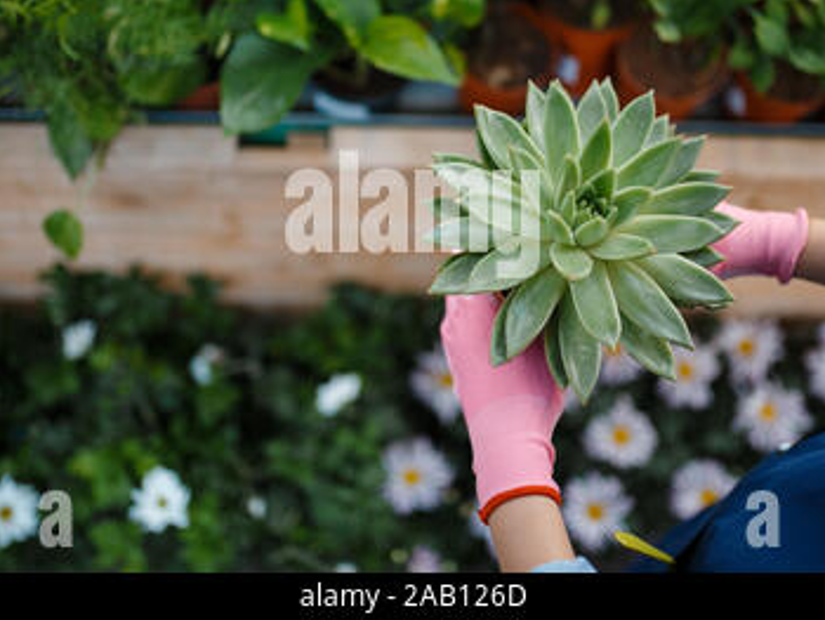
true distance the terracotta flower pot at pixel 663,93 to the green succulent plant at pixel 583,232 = 36.2 cm
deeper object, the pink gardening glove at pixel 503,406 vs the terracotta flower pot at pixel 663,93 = The terracotta flower pot
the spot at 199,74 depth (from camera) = 93.3 cm
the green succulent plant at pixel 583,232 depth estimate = 62.5 cm
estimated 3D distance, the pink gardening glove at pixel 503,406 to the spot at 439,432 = 45.4 cm
